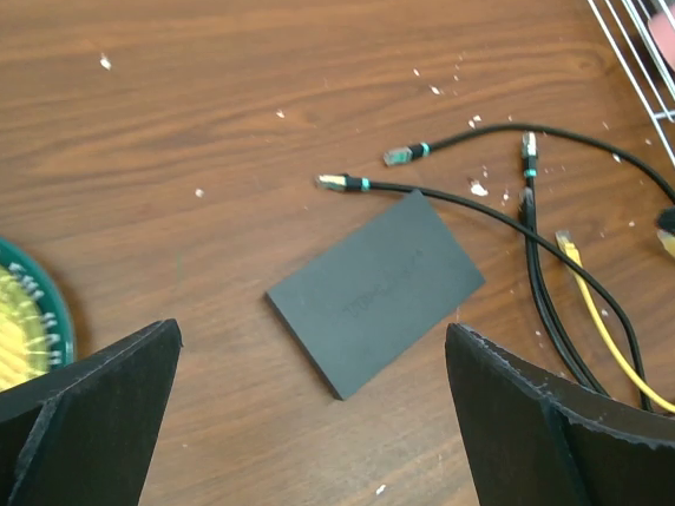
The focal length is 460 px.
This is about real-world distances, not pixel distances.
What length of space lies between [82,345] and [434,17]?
45.6 cm

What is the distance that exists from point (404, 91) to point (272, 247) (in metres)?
0.21

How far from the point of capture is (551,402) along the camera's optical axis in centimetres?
8.2

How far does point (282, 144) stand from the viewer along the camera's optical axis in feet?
1.32

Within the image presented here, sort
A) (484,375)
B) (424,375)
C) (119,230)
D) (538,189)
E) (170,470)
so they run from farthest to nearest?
(538,189) > (424,375) > (119,230) > (170,470) > (484,375)

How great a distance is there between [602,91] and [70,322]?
1.899ft

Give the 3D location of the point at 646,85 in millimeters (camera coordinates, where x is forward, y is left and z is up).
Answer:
(543, -367, 199)

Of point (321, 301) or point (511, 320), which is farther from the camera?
point (511, 320)

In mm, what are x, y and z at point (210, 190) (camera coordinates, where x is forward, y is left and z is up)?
(376, 104, 51)

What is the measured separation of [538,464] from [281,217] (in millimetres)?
322

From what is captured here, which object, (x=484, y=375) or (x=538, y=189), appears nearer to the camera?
(x=484, y=375)

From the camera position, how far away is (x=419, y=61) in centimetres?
46.6

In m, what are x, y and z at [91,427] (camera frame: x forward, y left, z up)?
(0.093, 0.051, -0.036)

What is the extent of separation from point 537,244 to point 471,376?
13.76 inches

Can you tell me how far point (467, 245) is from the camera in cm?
42.6

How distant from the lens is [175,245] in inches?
14.07

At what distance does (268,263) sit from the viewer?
373mm

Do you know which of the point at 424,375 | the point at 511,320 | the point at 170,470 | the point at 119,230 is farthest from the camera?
the point at 511,320

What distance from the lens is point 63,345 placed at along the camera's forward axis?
0.980 feet

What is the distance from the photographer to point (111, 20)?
0.39 meters

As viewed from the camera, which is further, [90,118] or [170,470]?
[90,118]

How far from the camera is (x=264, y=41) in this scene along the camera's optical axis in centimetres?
42.4

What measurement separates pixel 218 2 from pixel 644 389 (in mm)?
522
